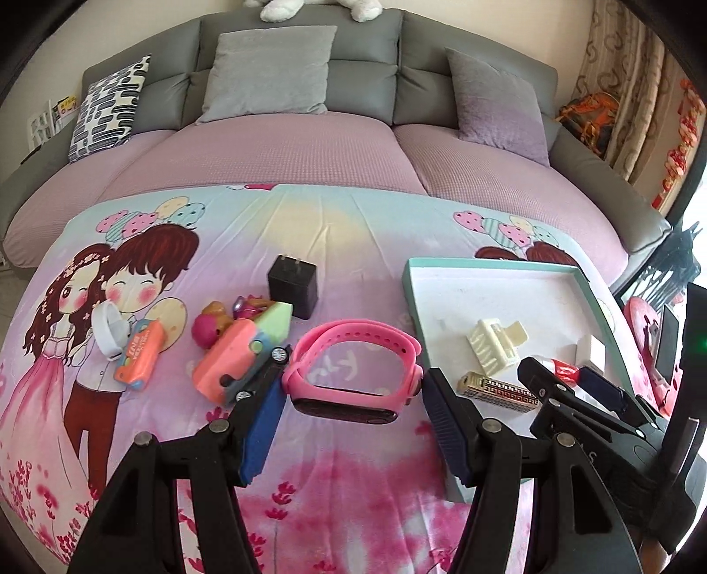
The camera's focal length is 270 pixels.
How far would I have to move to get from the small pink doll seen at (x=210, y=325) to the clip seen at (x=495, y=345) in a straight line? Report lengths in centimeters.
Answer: 24.3 centimeters
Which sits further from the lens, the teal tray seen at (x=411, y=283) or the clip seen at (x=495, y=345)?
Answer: the teal tray
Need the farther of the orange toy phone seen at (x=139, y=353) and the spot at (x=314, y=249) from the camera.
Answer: the spot at (x=314, y=249)
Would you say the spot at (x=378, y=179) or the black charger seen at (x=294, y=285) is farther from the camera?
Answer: the spot at (x=378, y=179)
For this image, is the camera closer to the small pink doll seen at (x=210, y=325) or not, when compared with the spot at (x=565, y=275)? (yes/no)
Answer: yes
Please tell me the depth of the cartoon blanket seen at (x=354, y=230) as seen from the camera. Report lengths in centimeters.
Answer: 33.0 centimeters
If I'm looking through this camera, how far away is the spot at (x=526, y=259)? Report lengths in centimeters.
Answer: 34.4 centimeters
